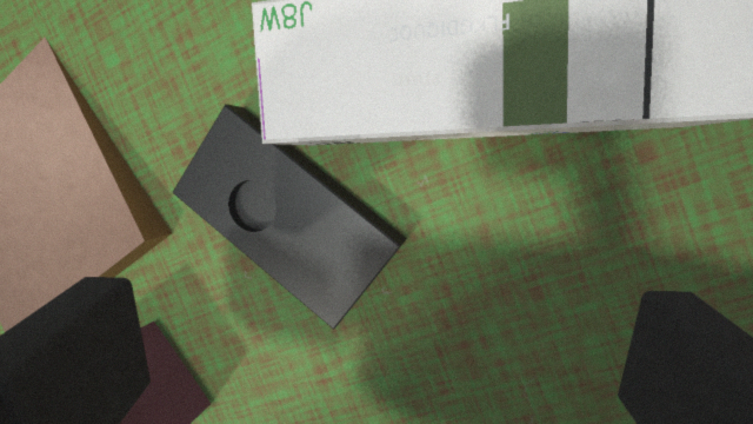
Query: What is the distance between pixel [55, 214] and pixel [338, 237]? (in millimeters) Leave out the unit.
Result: 99
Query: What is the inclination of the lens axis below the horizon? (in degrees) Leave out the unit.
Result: 75
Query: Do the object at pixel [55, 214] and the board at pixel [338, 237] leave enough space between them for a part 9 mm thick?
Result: Yep.
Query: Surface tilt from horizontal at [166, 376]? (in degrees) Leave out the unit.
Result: 90
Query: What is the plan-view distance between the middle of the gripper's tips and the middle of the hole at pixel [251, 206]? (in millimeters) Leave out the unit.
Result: 50
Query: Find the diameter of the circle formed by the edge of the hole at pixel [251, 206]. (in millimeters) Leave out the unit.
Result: 15
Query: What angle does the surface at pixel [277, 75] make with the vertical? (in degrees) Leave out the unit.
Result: 90
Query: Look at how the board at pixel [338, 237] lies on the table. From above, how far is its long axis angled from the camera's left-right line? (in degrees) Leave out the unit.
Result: 37
